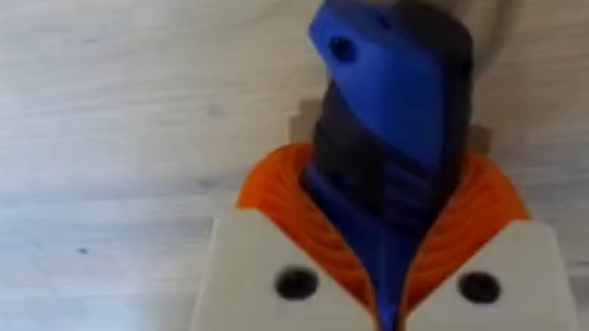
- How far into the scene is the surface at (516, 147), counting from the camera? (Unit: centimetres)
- approximately 18.5 centimeters
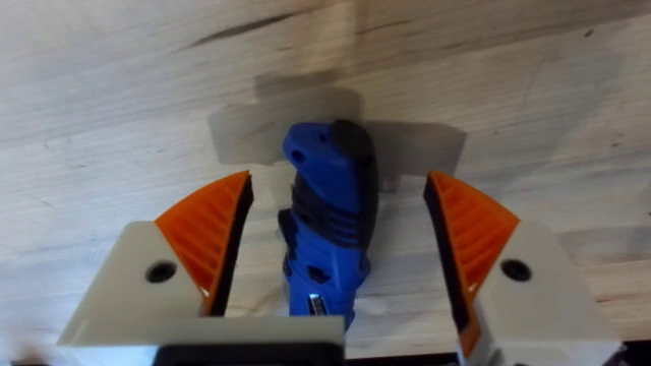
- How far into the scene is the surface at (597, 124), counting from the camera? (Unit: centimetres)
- approximately 19.4 centimeters
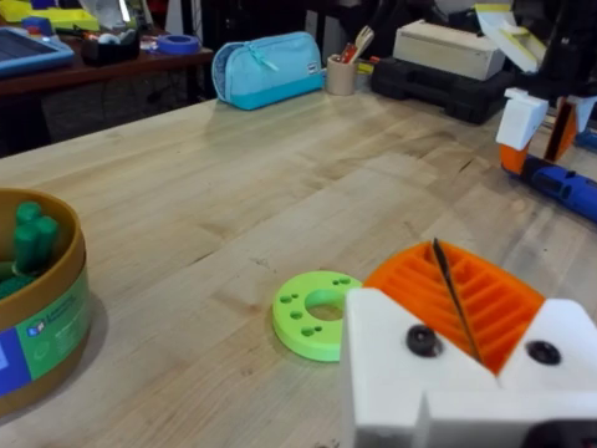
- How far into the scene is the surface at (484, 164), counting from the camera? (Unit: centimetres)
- approximately 60.6 centimeters
